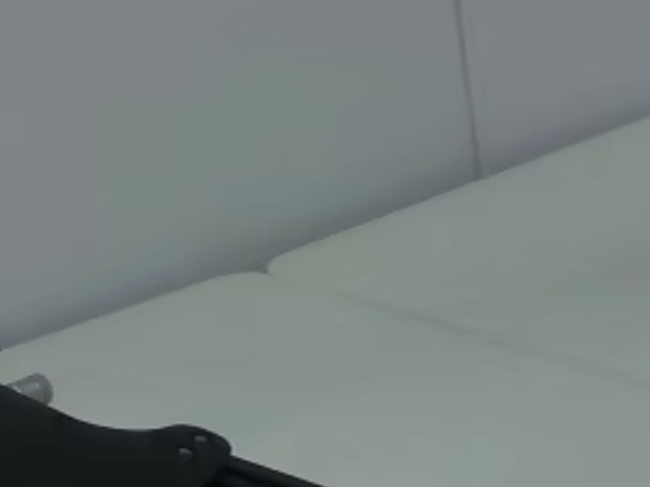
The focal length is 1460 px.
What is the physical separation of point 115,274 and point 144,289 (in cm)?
2.2

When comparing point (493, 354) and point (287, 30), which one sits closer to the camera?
point (493, 354)

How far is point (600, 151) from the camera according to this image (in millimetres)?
1099

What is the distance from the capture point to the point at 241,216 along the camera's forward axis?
1.01 meters

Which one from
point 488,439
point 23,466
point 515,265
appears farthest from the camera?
point 515,265

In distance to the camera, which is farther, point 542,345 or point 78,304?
point 78,304

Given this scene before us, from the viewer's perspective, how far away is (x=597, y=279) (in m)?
0.83

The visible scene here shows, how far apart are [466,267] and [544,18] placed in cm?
28.2

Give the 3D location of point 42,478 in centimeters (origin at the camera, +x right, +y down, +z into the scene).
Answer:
(-6.8, 5.7, 34.8)

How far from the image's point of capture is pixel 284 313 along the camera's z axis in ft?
2.89

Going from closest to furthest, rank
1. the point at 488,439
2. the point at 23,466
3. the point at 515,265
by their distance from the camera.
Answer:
the point at 23,466 → the point at 488,439 → the point at 515,265

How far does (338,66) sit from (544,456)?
455mm

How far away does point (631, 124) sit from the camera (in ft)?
3.78

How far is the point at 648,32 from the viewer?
45.72 inches

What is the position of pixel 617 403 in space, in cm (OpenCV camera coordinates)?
(13.3, 7.3, 67.2)

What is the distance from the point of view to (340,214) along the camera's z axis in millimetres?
1046

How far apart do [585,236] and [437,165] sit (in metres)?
0.19

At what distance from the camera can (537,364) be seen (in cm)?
73.3

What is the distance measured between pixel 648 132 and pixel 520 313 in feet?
1.21

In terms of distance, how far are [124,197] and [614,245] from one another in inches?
12.33

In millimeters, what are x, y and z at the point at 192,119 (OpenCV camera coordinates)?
(-87, -81, 977)

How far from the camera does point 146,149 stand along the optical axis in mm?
963

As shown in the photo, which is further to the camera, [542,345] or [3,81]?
[3,81]
